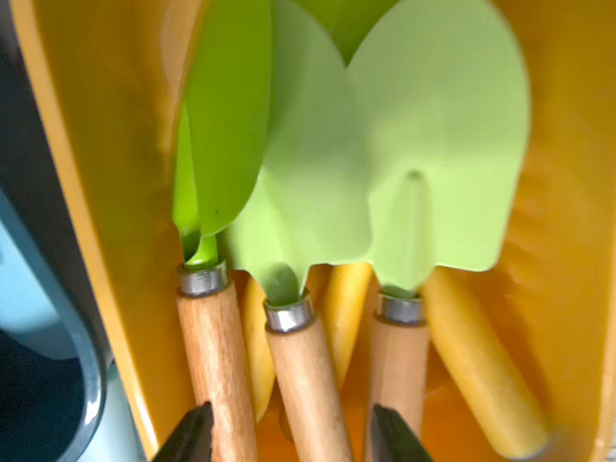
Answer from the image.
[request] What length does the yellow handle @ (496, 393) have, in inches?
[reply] Around 3.1 in long.
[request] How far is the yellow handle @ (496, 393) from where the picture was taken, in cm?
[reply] I'd estimate 14.8 cm.
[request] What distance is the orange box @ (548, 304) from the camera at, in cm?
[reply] Roughly 14.6 cm.
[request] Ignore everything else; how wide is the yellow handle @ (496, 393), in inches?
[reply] About 0.9 in, judging by the image.
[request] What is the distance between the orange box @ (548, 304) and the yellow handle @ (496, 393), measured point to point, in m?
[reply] Best guess: 0.038 m.
